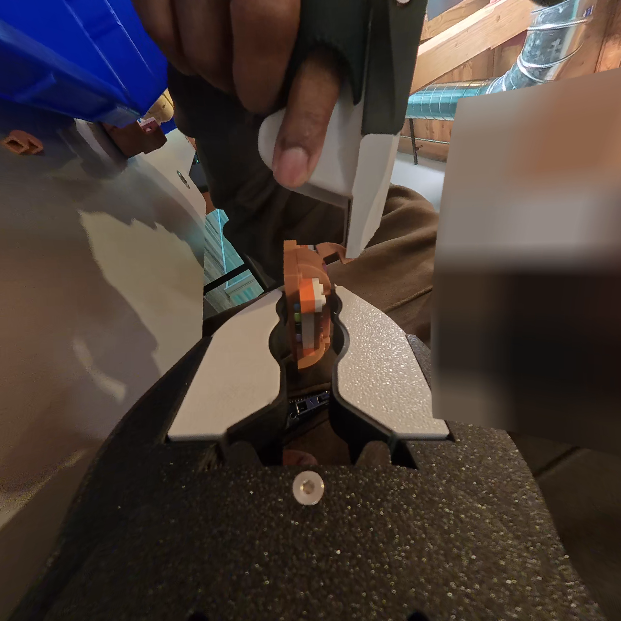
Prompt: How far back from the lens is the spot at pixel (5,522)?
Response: It's about 0.073 meters away.

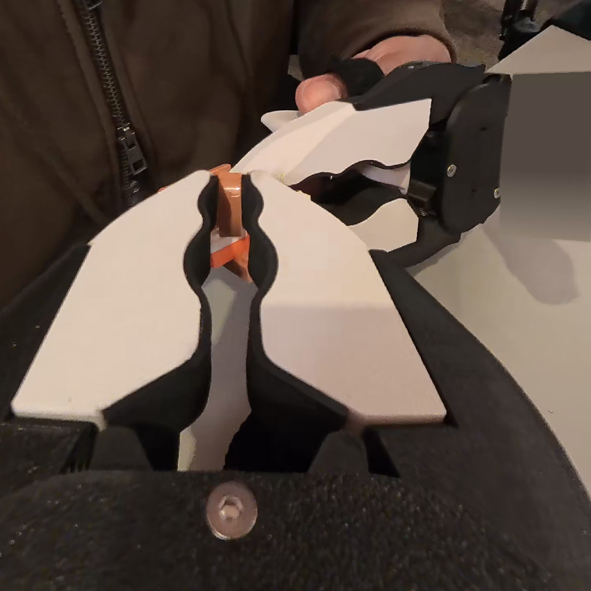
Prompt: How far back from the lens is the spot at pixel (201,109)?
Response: It's about 0.258 meters away.

